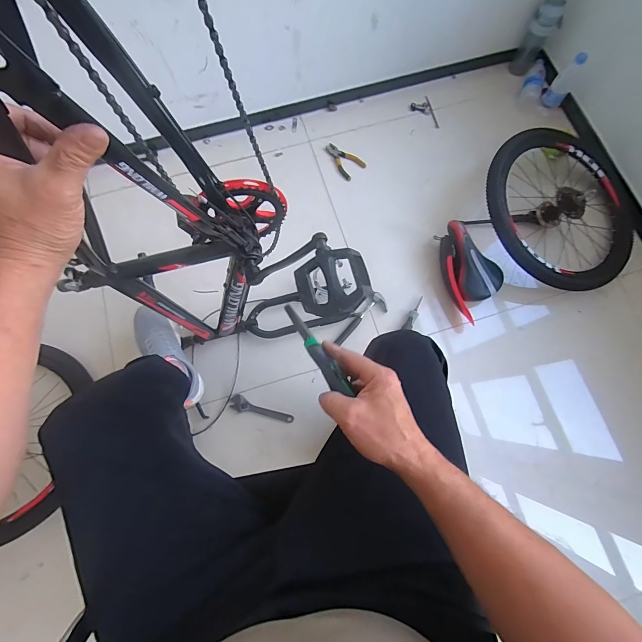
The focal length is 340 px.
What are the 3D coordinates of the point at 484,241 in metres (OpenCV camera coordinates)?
(0.585, -0.286, 1.202)

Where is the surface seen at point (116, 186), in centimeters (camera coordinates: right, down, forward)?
(-72.3, -47.5, 118.6)

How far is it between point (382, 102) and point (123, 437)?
1.327 m

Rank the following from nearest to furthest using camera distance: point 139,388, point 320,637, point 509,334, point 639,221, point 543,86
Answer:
point 320,637
point 139,388
point 639,221
point 543,86
point 509,334

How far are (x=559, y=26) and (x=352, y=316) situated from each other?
1.190 m

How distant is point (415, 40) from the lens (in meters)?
1.106

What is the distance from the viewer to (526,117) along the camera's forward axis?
119.9 cm

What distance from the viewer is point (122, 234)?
1.295 meters

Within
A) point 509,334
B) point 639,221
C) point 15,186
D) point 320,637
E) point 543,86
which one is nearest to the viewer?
point 15,186

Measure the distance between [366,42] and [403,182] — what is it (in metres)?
0.437

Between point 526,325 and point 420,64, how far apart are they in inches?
71.90

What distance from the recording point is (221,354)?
1029 mm

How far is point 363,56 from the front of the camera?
3.587 ft

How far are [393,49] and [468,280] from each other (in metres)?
0.806

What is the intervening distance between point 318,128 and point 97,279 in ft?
3.223

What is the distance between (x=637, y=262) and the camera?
1101 millimetres

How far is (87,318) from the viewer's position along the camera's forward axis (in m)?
1.040

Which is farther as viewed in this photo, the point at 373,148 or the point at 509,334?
the point at 509,334

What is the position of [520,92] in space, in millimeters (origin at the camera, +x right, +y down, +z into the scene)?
(725, -831, 1217)

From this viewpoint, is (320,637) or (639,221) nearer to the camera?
(320,637)

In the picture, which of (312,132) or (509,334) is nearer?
(312,132)

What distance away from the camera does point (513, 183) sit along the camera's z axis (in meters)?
1.080

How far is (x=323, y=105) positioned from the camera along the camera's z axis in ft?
4.030
